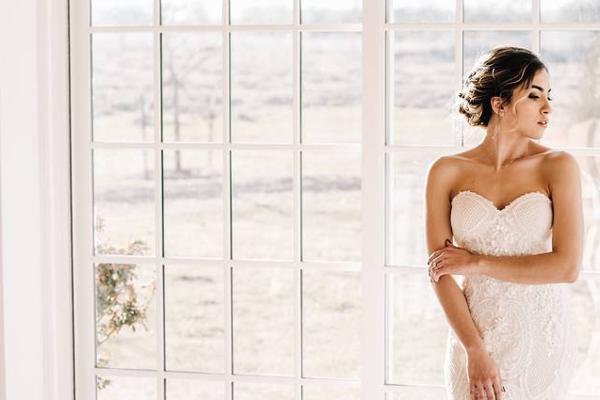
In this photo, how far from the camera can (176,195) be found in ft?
11.2

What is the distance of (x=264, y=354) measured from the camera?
3402mm

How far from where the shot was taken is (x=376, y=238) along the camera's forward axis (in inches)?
125

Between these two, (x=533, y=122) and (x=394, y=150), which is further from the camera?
(x=394, y=150)

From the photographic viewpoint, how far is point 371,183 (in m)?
3.18

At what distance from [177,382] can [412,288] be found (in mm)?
916

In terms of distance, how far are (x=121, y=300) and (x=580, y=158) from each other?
167cm

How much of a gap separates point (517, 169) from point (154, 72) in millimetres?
1389

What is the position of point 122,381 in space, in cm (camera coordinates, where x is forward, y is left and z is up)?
(353, 63, -65)

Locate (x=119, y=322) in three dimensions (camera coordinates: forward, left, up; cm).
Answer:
(351, 64, -44)

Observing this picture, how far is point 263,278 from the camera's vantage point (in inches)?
133

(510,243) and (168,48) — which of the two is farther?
(168,48)

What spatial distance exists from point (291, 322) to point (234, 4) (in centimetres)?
111

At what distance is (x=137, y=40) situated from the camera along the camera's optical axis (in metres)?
3.42

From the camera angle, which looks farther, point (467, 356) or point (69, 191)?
point (69, 191)

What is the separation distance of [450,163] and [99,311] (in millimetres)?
1494

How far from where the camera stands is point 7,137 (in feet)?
10.5

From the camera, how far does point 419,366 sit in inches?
128

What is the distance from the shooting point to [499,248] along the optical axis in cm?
258

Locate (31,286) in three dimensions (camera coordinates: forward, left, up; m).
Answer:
(3.35, 0.91, -0.29)

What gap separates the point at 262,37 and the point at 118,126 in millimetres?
610
